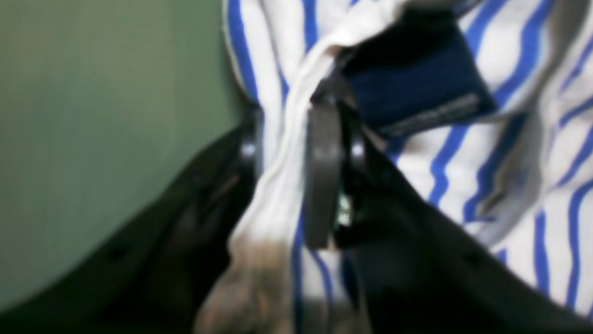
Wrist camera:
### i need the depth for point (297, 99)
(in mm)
98mm.

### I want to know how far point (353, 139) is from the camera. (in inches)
4in.

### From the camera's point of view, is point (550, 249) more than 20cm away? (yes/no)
No.

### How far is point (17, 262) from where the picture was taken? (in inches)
4in.

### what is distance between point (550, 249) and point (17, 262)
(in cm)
18cm.

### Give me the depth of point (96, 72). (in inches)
4in.

